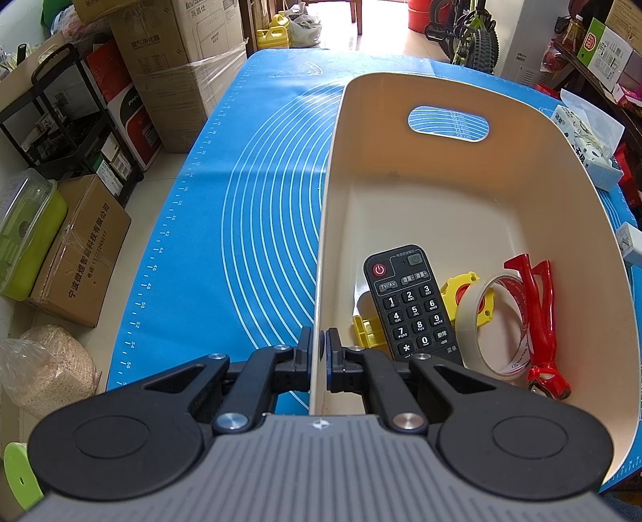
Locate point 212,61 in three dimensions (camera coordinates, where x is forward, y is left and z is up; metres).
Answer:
(0.732, 0.342, 0.623)

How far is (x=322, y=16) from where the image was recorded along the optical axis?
1.666 metres

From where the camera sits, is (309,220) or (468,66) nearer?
(309,220)

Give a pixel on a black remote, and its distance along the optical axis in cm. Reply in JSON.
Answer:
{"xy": [409, 305], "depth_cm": 20.0}

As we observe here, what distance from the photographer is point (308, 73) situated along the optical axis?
0.418m

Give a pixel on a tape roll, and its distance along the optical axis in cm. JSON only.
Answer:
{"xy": [486, 325], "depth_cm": 22.3}

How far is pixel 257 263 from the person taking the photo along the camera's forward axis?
26.5 centimetres

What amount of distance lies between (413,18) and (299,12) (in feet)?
2.875

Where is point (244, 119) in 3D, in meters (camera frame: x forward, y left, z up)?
(0.365, 0.106, 0.194)

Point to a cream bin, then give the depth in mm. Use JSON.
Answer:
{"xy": [462, 209], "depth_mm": 285}

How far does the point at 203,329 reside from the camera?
0.779 feet

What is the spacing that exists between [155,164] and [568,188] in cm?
120.9

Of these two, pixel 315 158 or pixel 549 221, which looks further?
pixel 315 158

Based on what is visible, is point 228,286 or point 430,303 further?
point 228,286

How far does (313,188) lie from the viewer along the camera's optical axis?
0.997 ft

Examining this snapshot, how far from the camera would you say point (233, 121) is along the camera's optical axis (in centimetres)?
36.4

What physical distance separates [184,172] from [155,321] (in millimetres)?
183

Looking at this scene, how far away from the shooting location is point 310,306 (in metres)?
0.246

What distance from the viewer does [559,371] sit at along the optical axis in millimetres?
178

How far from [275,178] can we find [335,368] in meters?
0.254
